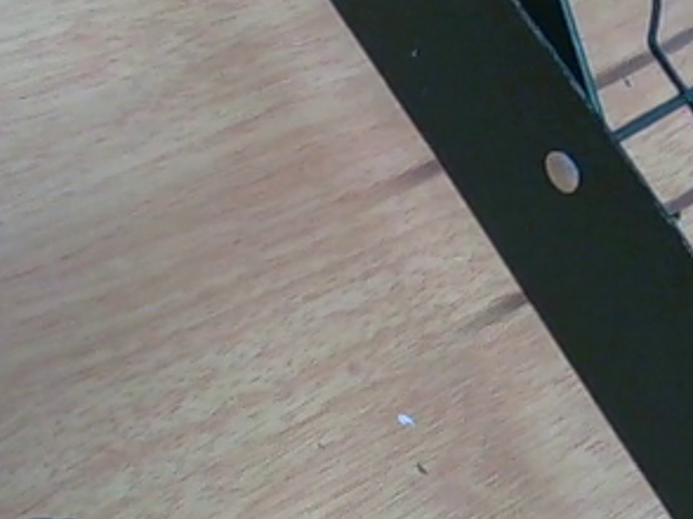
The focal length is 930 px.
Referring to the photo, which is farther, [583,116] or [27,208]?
[27,208]

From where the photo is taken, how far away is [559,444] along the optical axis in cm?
21.4

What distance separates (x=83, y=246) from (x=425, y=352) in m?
0.080

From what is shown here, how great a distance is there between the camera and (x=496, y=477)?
208 millimetres

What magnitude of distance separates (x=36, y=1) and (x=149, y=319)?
8.3 cm

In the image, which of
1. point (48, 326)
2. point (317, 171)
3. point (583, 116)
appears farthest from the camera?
point (317, 171)

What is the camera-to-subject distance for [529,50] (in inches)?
6.41

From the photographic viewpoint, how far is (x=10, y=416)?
18.6 cm

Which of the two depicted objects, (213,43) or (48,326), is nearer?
(48,326)

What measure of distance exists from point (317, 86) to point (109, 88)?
1.99 inches

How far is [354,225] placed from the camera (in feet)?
0.722

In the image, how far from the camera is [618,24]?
0.857 feet

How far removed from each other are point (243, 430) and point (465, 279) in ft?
0.212

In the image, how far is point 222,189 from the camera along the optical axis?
21.5 cm

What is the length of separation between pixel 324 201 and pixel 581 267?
6.9cm

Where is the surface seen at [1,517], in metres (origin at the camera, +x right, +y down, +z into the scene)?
(-0.067, 0.050, 0.180)

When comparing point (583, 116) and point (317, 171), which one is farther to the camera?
point (317, 171)

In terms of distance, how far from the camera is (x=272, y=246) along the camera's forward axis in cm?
21.3

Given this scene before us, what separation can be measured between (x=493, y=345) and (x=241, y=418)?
0.204 ft

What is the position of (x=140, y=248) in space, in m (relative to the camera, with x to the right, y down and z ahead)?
(-0.046, -0.002, 0.205)

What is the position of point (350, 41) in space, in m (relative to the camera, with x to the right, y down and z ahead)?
(0.001, -0.056, 0.237)

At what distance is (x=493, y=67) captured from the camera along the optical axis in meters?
0.173

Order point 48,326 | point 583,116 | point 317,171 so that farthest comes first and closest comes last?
point 317,171
point 48,326
point 583,116
